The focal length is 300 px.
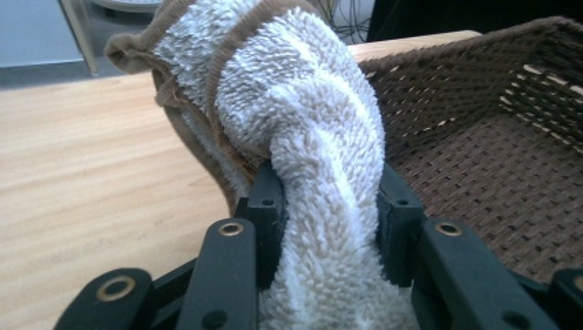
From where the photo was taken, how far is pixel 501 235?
0.245m

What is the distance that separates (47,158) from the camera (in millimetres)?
249

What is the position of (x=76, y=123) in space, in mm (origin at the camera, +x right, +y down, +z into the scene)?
(-204, -40, 280)

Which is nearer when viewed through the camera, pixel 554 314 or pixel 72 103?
pixel 554 314

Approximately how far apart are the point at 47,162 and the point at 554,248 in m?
0.427

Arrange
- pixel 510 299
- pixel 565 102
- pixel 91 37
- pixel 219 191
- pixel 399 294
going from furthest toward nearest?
pixel 91 37
pixel 565 102
pixel 219 191
pixel 399 294
pixel 510 299

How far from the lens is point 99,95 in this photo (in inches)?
12.27

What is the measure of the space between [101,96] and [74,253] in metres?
0.179

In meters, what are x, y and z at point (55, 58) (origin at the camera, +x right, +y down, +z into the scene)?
(-0.942, -0.426, 1.179)

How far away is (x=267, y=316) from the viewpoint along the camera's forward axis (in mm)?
74

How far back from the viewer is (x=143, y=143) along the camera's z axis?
0.905 ft

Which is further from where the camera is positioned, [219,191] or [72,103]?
[72,103]

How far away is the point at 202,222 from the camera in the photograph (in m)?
0.231

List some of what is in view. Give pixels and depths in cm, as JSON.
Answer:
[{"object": "towel", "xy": [303, 117], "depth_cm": 8.4}]

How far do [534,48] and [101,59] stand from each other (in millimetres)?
1529

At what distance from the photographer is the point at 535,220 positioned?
261 millimetres

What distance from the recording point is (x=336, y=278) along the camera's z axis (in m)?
0.075
